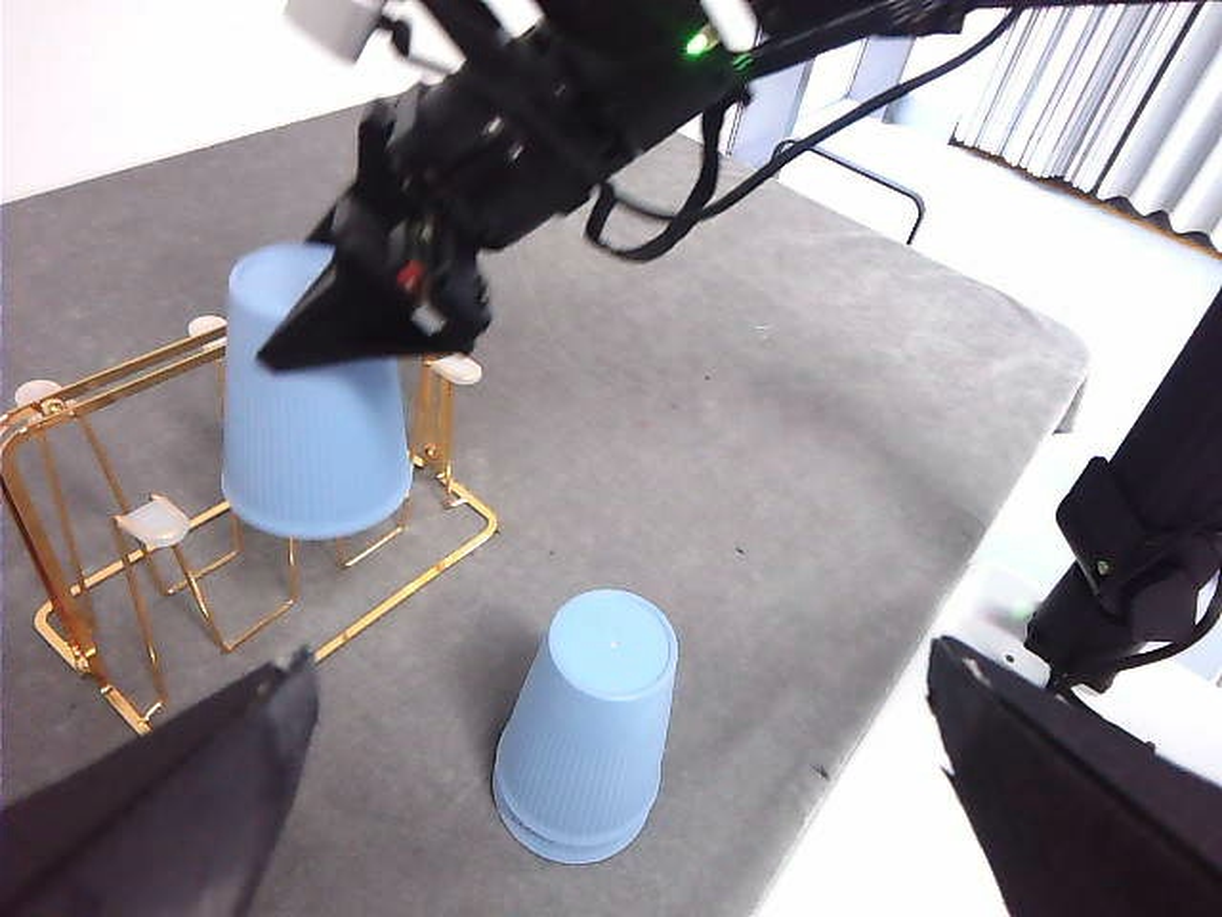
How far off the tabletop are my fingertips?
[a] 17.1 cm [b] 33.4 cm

[b]

